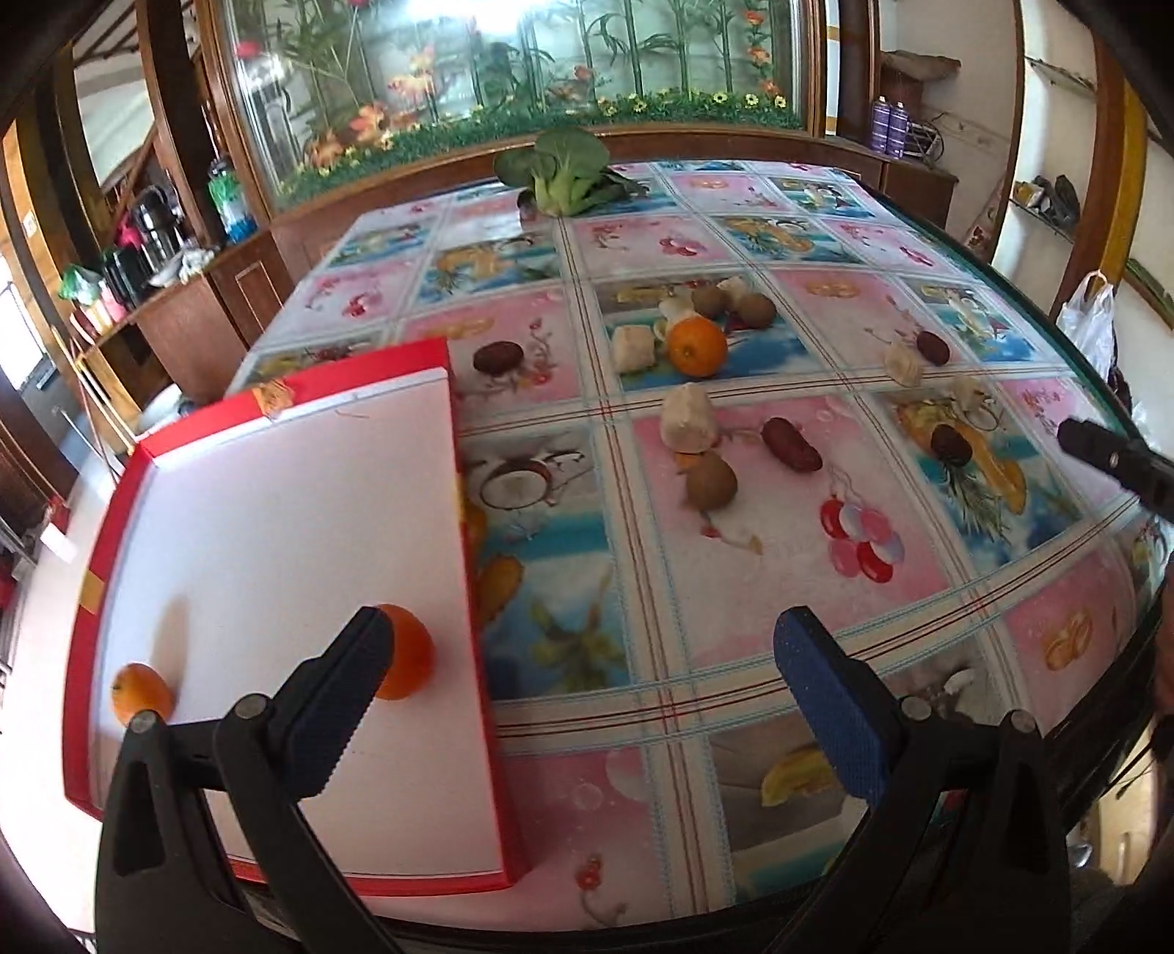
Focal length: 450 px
To reach the kiwi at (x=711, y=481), does the red-rimmed white tray at (x=246, y=534) need to go left or right, judging by the image? Format: JSON
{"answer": "right"}
Does the kiwi span less than 1 cm in width? Format: JSON
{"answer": false}
